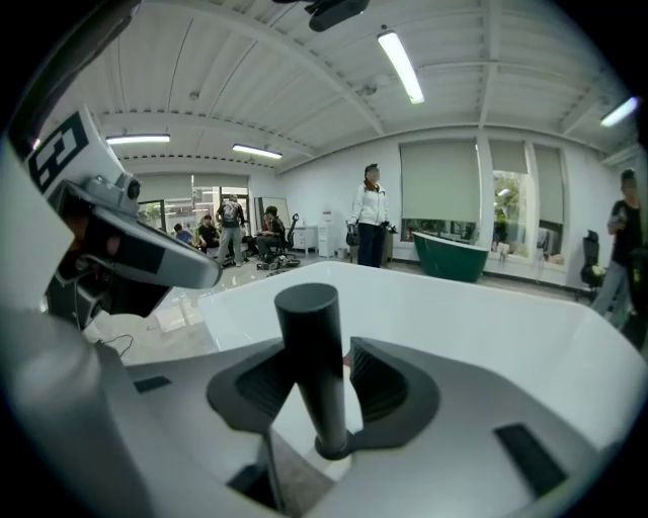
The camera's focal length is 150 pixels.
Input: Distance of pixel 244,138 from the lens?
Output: 263.2 cm.
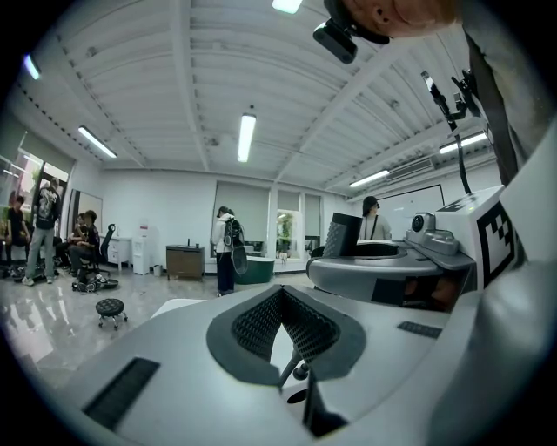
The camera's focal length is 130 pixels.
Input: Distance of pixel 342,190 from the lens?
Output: 460.4 cm.
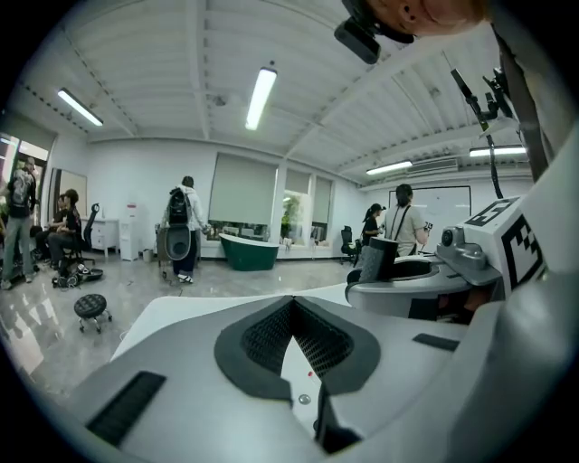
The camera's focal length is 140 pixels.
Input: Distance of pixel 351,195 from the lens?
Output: 458.4 cm.
